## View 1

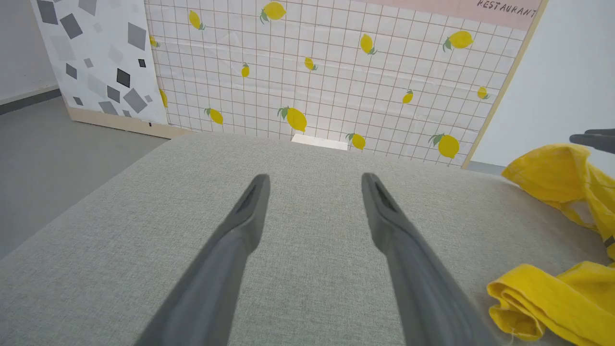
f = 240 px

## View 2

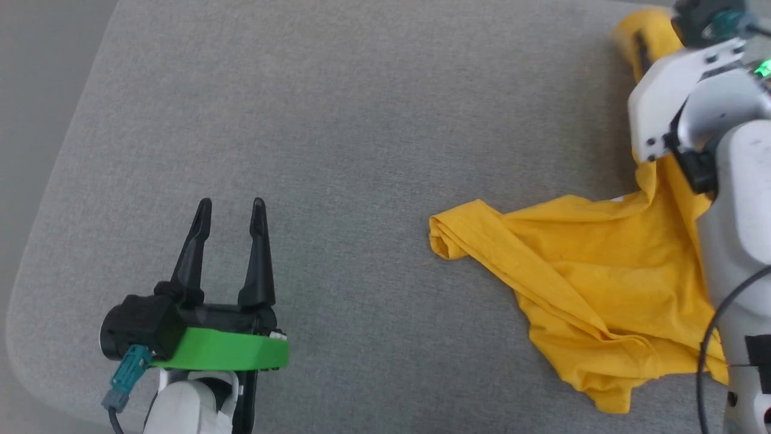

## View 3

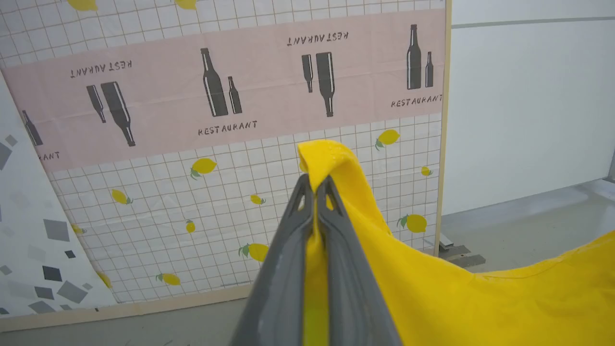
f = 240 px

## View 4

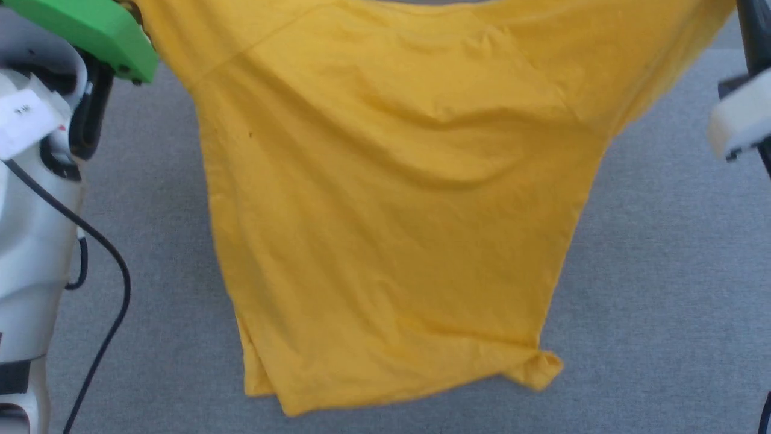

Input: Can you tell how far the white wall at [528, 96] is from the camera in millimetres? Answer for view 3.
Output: 939
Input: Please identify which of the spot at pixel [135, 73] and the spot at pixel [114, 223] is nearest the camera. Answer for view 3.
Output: spot at pixel [135, 73]
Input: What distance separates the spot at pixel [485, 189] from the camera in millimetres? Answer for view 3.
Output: 1058
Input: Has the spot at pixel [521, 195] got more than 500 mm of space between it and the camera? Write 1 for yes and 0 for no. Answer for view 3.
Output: 1
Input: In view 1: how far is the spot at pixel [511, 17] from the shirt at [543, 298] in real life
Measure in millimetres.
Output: 817
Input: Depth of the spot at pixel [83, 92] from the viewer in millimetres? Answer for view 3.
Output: 599
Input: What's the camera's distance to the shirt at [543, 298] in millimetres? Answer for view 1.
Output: 166
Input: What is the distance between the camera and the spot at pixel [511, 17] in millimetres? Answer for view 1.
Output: 638
